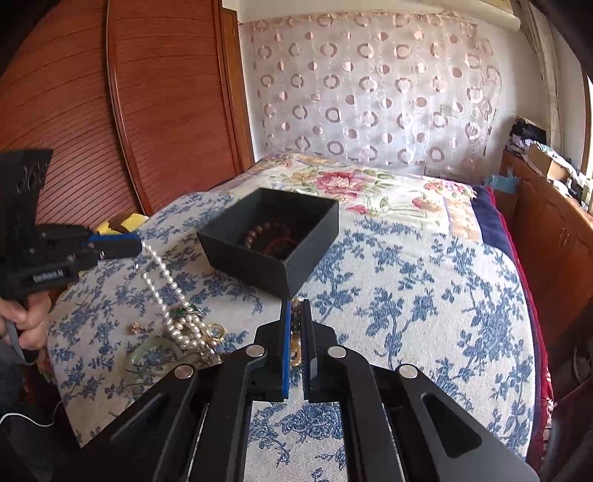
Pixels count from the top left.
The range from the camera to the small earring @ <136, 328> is 20.9 centimetres.
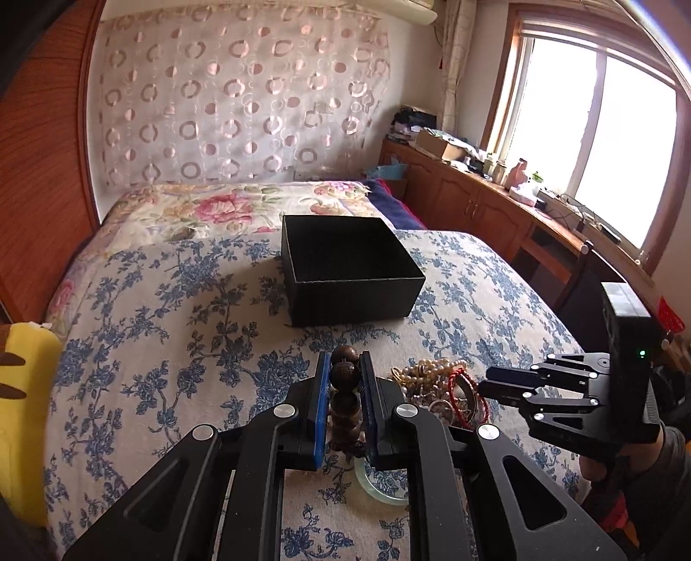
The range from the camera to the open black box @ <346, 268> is 33.3 centimetres.
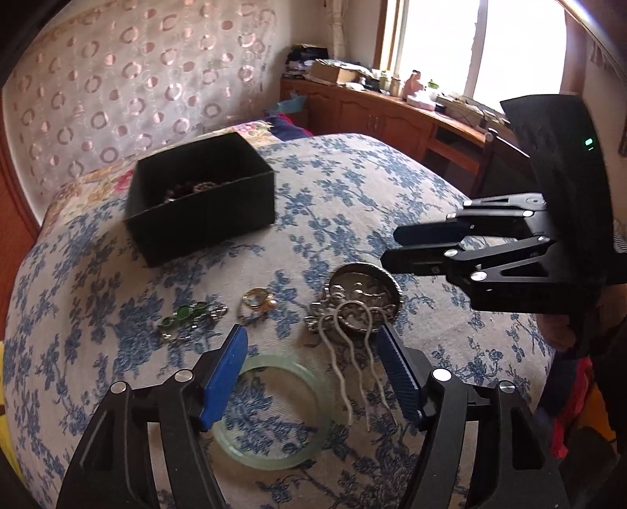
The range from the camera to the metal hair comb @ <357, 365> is 14.6 centimetres.
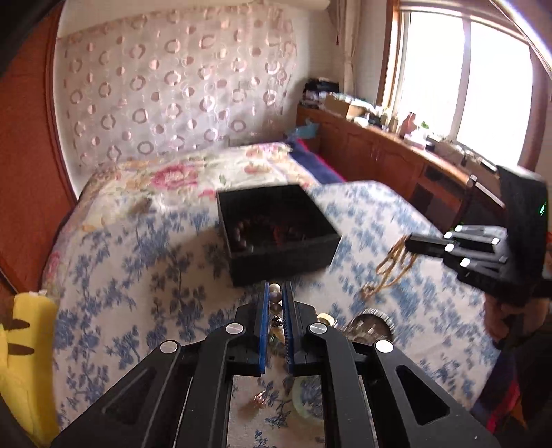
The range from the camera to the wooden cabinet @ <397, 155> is 120.4 centimetres.
